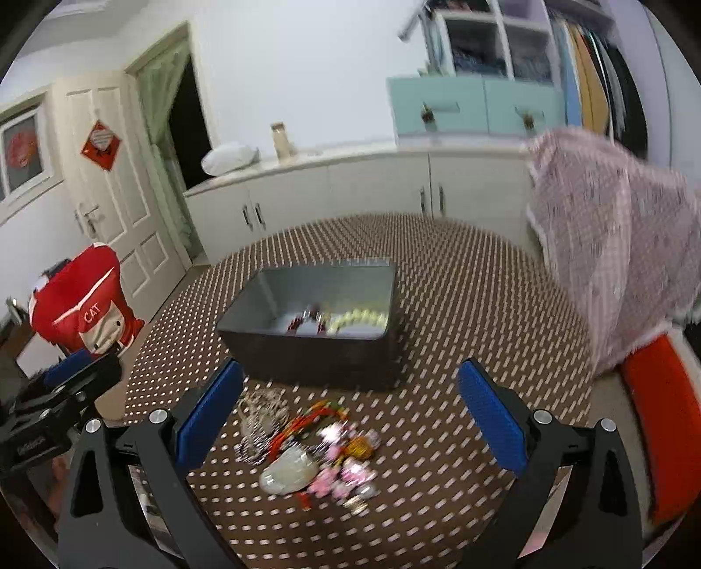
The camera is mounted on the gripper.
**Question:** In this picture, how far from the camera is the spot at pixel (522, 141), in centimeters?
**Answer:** 79.8 centimeters

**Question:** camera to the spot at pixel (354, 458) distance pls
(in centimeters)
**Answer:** 15.7 centimeters

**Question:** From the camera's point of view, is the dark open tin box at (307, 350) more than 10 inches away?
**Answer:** Nope

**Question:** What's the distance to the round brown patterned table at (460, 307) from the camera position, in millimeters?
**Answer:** 270 millimeters

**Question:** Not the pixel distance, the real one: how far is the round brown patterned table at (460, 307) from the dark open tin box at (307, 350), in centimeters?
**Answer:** 17.0 centimeters

